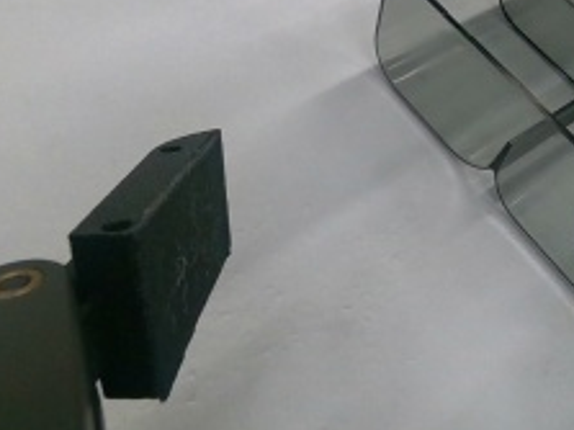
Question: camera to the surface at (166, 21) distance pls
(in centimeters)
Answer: 20.0 cm, roughly.

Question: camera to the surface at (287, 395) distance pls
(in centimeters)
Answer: 14.6 cm, roughly.

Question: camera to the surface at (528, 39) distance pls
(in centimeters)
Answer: 20.0 cm, roughly.

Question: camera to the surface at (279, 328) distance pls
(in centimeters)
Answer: 15.3 cm, roughly.

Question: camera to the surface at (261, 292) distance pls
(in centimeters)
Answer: 15.8 cm, roughly.

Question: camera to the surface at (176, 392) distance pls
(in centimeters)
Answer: 14.6 cm, roughly.

